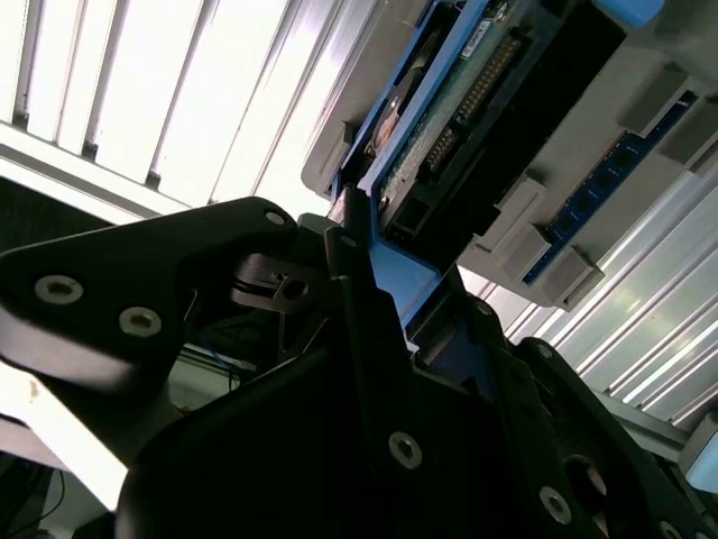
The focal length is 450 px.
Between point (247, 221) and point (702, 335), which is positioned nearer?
point (247, 221)

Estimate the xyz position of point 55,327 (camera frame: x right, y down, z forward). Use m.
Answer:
(-0.042, 0.008, 0.061)

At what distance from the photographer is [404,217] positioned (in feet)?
0.403

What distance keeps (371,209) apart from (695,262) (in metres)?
0.295

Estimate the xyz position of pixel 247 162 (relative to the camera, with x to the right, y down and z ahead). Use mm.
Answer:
(-68, -65, 275)

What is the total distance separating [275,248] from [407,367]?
4.3 cm

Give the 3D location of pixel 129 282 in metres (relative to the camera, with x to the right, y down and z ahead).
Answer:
(-0.037, 0.003, 0.072)

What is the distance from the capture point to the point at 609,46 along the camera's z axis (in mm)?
96

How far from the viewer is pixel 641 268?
1.035 feet

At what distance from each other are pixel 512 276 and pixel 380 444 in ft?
0.811

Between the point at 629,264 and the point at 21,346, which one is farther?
the point at 629,264

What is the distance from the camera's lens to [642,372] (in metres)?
0.369

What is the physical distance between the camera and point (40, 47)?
0.789 feet

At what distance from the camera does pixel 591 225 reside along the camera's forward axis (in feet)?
0.950

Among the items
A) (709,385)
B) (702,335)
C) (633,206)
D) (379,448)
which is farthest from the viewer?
(709,385)

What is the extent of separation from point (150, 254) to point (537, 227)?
262 mm

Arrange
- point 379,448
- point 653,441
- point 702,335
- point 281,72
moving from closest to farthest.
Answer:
point 379,448 < point 281,72 < point 702,335 < point 653,441

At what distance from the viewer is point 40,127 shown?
263 mm

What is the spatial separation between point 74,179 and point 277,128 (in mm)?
136

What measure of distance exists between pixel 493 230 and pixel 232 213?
215 millimetres

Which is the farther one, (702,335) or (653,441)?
(653,441)

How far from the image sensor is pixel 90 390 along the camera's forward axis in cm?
6.5

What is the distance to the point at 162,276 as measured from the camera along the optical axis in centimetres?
7.6
